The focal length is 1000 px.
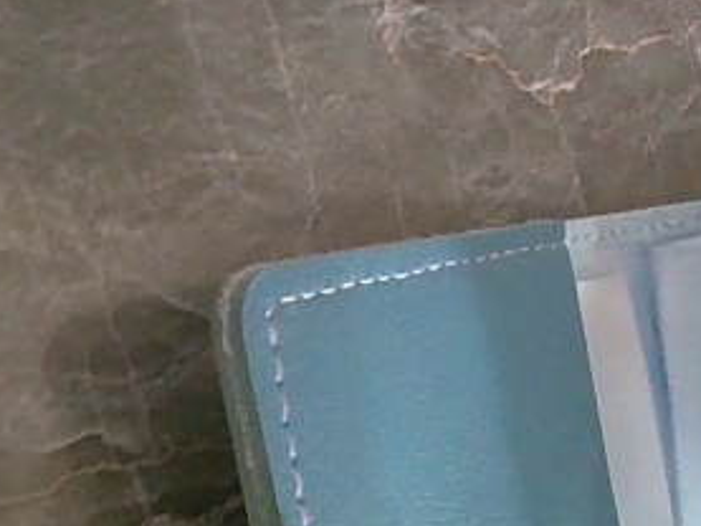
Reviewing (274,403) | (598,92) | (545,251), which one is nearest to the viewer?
(274,403)

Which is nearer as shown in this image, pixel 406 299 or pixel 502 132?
pixel 406 299

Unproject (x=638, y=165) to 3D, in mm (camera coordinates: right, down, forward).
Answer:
(40, -13, 142)

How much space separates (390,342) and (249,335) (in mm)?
17

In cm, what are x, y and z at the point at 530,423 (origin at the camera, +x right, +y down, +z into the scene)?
(2.0, 1.8, 10.8)

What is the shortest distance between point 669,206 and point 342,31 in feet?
0.174

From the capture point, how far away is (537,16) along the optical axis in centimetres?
13.2

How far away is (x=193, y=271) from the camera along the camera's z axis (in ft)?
0.307

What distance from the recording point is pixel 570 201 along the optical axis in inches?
5.14

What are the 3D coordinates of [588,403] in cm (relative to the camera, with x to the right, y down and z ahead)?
(2.8, 1.6, 11.5)

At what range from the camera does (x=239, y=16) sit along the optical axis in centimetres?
10.2

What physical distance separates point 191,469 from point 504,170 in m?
0.056

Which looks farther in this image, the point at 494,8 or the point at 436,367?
the point at 494,8

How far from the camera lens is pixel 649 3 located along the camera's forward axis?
14.8cm

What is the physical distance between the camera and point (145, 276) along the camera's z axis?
0.090m

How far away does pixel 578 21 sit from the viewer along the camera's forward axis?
13.7 cm

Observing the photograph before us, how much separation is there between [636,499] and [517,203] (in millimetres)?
39

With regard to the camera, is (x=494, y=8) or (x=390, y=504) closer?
(x=390, y=504)

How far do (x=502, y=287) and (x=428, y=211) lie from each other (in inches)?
0.52

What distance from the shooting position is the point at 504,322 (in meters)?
0.106

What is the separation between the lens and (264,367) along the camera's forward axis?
0.270ft

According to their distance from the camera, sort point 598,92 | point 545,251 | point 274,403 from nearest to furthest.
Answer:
point 274,403, point 545,251, point 598,92
